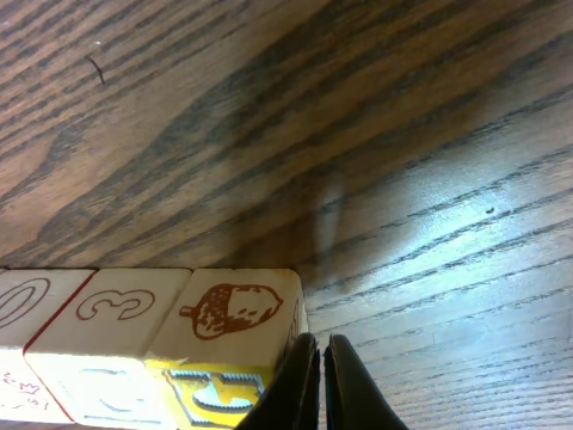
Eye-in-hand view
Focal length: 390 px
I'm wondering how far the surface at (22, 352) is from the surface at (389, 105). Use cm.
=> 10.0 cm
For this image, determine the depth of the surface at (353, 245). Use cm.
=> 9.6 cm
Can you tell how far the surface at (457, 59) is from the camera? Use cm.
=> 6.9 cm
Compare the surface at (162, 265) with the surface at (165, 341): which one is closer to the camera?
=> The surface at (165, 341)
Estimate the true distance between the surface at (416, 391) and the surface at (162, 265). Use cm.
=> 8.8 cm
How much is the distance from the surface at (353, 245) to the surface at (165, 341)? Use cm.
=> 4.9 cm
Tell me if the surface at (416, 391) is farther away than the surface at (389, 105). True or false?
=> True
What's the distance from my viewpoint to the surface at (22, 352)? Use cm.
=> 9.5 cm
